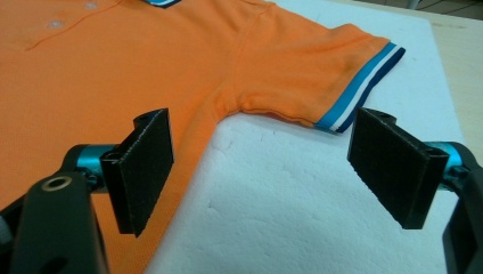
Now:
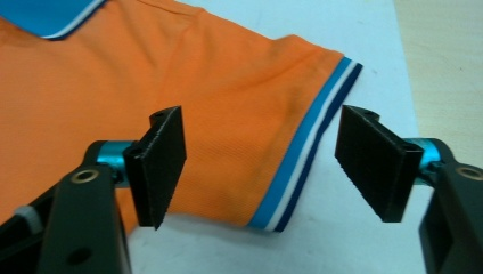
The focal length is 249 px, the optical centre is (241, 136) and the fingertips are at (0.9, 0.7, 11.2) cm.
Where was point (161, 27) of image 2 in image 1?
[242, 9]
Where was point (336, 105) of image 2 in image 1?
[383, 71]
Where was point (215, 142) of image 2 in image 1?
[287, 78]
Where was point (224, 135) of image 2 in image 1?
[294, 76]
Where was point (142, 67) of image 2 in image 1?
[228, 30]
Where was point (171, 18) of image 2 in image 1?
[249, 6]
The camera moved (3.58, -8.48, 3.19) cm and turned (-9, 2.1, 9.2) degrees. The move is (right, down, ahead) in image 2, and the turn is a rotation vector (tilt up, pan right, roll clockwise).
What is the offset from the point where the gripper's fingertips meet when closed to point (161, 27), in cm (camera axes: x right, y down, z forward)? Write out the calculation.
In image 1: (242, 9)
Lens distortion: small
Corrected for the turn = (242, 9) rotated by (9, -2.1, -9.2) degrees = (207, -43)
Shift in y = -43 − 27 = -70 px
Pixels from centre = -43 − 136 = -179 px
Depth = (focal length × move down − pixels from centre × move ahead) / shift = (249 × (-8.48) − (-179) × 3.19) / (-70) = (-2111.52 − (-571.01)) / (-70) = -1540.51 / (-70) = 22.0 cm
Right of the camera = (x − centre x) × depth / focal length = (161 − 241) × 22.0 / 249 = -7.1 cm
Down from the camera = (y − centre y) × depth / focal length = (27 − 136) × 22.0 / 249 = -9.6 cm
From the fingertips = (right, down, depth) − fingertips = (-7.1, -9.6, 22.0) − (0.9, 0.7, 11.2) = (-8.0, -10.3, 10.8) cm
Would the fingertips close on that exact spot? no
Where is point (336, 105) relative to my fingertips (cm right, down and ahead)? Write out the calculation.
In image 1: (383, 71)
Lens distortion: small
Corrected for the turn = (383, 71) rotated by (9, -2.1, -9.2) degrees = (364, 6)
Shift in y = 6 − 105 = -99 px
Pixels from centre = 6 − 136 = -130 px
Depth = (focal length × move down − pixels from centre × move ahead) / shift = (249 × (-8.48) − (-130) × 3.19) / (-99) = (-2111.52 − (-414.7)) / (-99) = -1696.82 / (-99) = 17.1 cm
Right of the camera = (x − centre x) × depth / focal length = (336 − 241) × 17.1 / 249 = 6.5 cm
Down from the camera = (y − centre y) × depth / focal length = (105 − 136) × 17.1 / 249 = -2.1 cm
From the fingertips = (right, down, depth) − fingertips = (6.5, -2.1, 17.1) − (0.9, 0.7, 11.2) = (5.6, -2.8, 5.9) cm
Would the fingertips close on that exact spot? no
